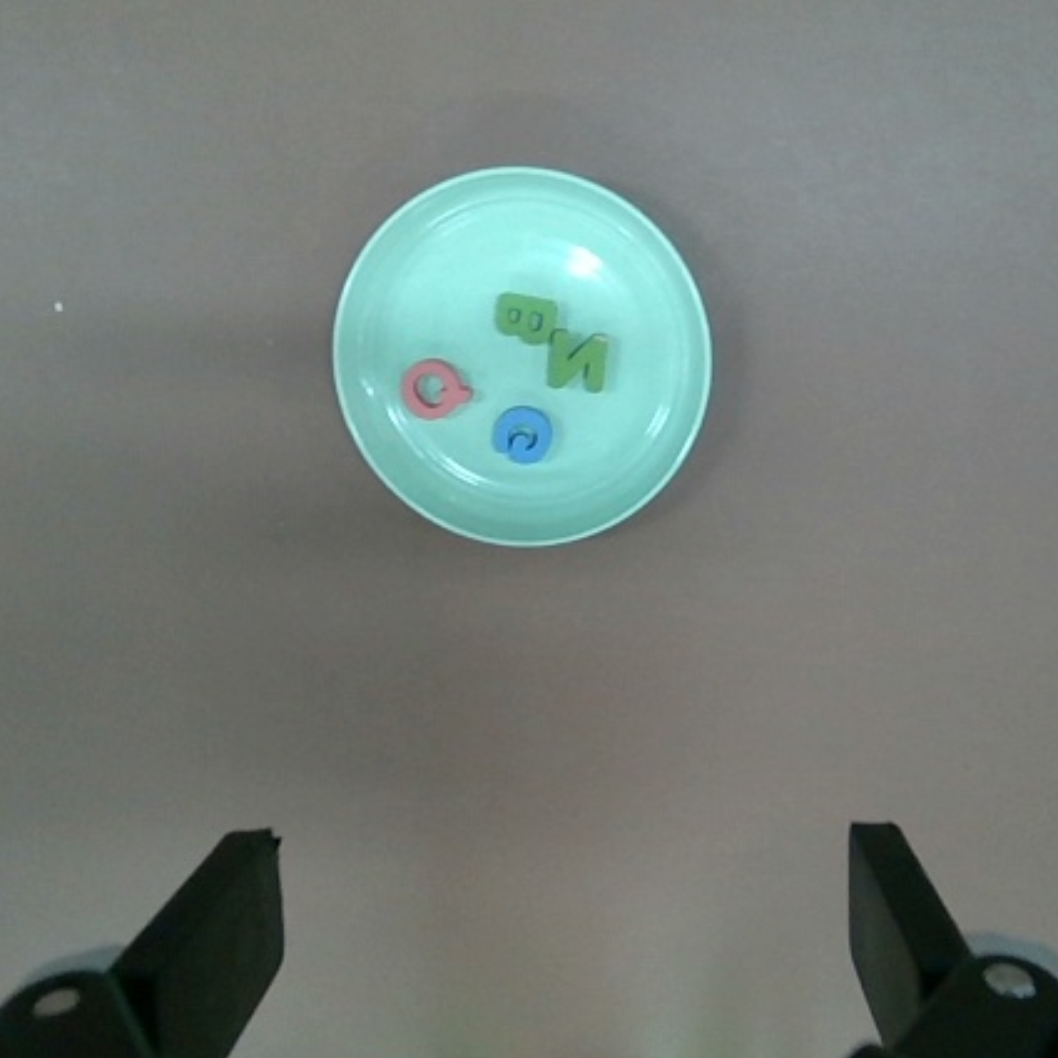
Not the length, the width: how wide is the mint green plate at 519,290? Close to 19.7 cm.
